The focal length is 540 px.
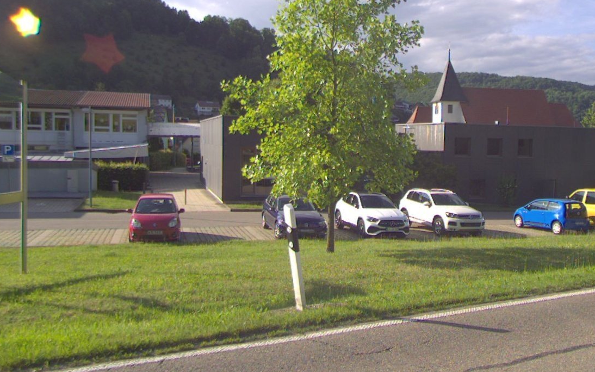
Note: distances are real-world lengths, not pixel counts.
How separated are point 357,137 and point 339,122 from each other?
137cm

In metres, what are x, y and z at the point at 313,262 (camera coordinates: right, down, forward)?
(0.31, 1.33, 9.73)

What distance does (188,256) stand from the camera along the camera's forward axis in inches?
491

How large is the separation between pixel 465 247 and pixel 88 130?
4316 centimetres

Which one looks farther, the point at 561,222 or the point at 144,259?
the point at 561,222

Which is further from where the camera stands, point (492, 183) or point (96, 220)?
point (492, 183)

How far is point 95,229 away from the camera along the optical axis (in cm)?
1997

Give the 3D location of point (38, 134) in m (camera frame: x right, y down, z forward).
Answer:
(-22.21, -4.34, 47.36)

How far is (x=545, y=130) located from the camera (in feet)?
123

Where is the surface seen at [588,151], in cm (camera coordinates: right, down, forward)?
(2162, -244, 3851)

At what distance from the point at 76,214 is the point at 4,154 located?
9.23 meters

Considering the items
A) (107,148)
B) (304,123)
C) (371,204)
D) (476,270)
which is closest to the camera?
(476,270)

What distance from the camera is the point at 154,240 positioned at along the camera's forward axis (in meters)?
17.2

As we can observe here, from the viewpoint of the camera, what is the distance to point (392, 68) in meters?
12.7

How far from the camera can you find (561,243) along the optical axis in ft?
41.5

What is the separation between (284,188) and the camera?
1122 centimetres

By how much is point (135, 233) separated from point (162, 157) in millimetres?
61439

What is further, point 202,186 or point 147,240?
point 202,186

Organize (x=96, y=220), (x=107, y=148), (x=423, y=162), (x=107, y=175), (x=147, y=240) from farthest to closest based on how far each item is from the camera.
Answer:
(x=107, y=148) → (x=107, y=175) → (x=423, y=162) → (x=96, y=220) → (x=147, y=240)

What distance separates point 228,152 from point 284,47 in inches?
803

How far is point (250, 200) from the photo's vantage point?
30.3m

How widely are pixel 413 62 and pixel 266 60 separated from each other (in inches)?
141

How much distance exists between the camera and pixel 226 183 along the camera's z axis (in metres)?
31.7
